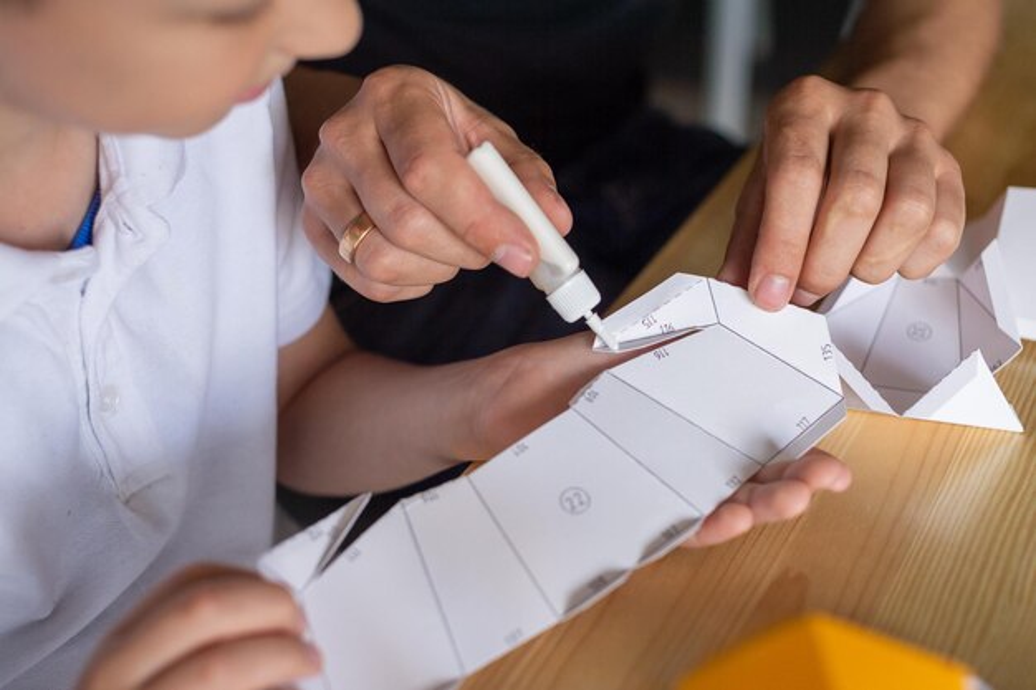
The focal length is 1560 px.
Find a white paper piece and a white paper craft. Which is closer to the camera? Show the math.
White paper piece: at (576, 508), depth ≈ 52.2 cm
White paper craft: at (930, 338), depth ≈ 59.5 cm
Comparison: 52.2 < 59.5
Closer to the camera: white paper piece
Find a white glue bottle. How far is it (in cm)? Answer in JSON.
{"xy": [550, 242], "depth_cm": 54.9}
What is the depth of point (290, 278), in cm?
68.8
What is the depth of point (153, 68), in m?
0.467
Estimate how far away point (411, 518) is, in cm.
52.7
